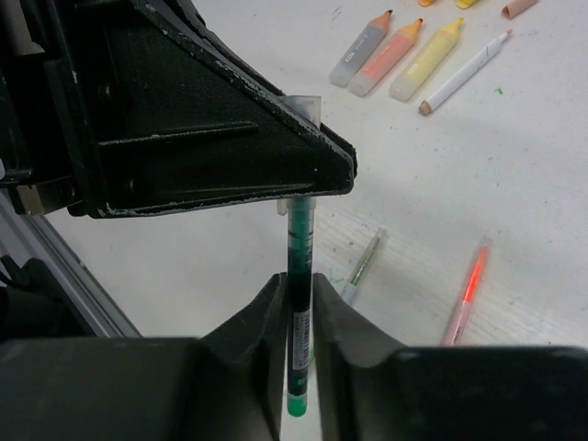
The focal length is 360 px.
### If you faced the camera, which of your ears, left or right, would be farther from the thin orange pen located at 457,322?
right

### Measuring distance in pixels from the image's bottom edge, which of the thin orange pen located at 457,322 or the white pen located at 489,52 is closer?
the thin orange pen

